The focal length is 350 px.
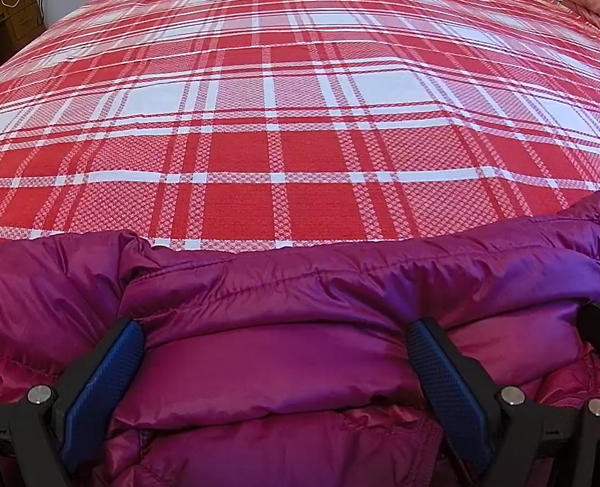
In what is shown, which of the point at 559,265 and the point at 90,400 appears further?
the point at 559,265

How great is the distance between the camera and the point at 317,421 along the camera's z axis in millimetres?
85

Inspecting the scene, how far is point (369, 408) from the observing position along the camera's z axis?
0.090 m

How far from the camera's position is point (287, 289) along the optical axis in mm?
102

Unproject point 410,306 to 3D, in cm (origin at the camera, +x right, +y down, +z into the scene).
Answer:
(3.5, 2.0, 10.5)

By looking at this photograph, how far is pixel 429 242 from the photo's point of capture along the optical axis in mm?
116

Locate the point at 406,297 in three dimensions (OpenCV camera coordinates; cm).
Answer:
(3.3, 1.7, 10.5)

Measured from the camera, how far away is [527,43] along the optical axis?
319 mm

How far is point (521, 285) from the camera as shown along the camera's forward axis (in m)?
0.103

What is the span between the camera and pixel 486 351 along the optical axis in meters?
0.099

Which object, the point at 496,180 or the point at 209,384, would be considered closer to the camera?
the point at 209,384

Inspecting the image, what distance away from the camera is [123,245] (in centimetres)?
11.1

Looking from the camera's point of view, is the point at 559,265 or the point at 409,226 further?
the point at 409,226

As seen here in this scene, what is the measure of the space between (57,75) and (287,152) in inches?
10.96

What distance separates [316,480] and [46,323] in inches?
3.59

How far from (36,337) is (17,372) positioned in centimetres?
1.7

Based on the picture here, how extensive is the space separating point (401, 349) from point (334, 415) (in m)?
0.030

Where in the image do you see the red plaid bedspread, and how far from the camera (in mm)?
(248, 106), 197 mm
